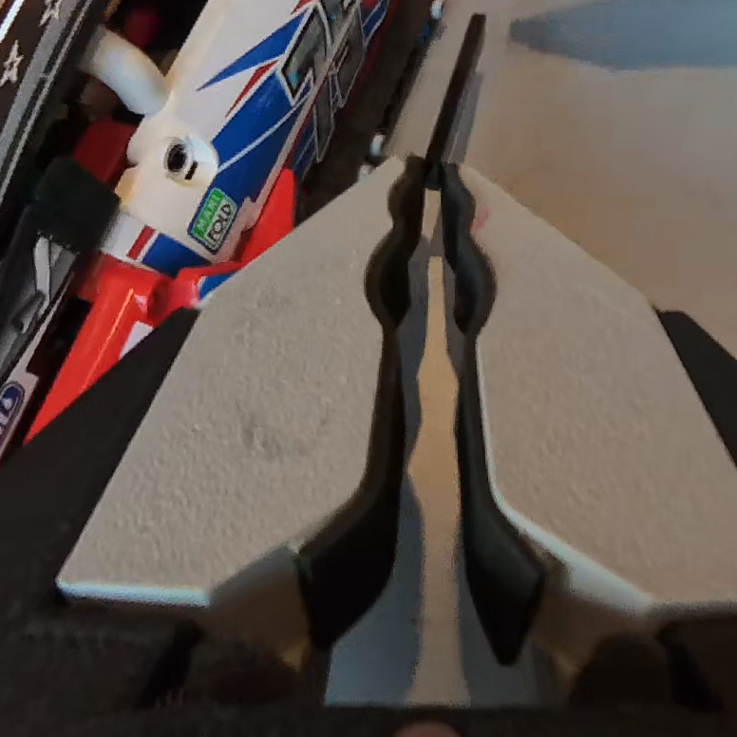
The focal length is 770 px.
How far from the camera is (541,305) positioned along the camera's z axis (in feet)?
0.31

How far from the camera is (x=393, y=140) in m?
0.18

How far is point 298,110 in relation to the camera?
14.7 centimetres

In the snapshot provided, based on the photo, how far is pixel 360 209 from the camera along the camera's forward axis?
0.11 meters

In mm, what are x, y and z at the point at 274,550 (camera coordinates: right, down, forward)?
(-8, 15, 72)

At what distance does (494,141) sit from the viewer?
17.3cm

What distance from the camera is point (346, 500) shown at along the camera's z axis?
75 mm

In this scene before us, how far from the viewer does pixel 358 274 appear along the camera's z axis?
0.10 m

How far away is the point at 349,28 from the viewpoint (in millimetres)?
155

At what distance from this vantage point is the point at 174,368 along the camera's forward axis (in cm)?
9.0
